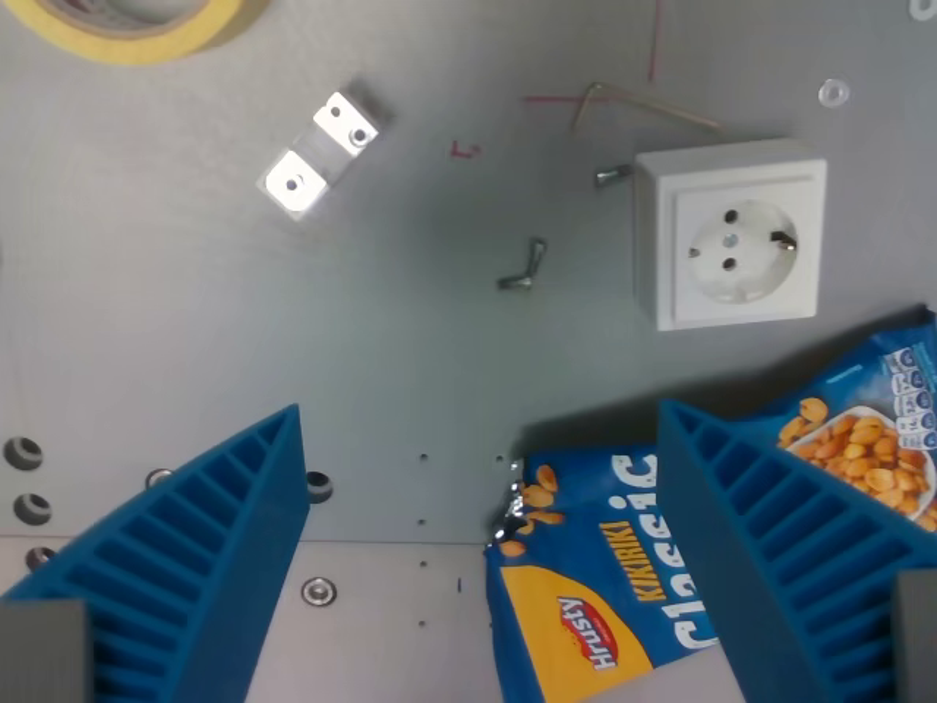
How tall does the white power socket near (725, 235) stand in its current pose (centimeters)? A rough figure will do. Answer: 5
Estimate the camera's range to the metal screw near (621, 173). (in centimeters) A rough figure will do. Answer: 37
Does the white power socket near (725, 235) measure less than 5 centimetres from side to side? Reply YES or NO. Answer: NO.
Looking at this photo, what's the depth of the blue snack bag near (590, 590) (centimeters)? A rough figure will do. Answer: 41
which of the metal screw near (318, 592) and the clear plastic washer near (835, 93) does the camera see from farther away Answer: metal screw
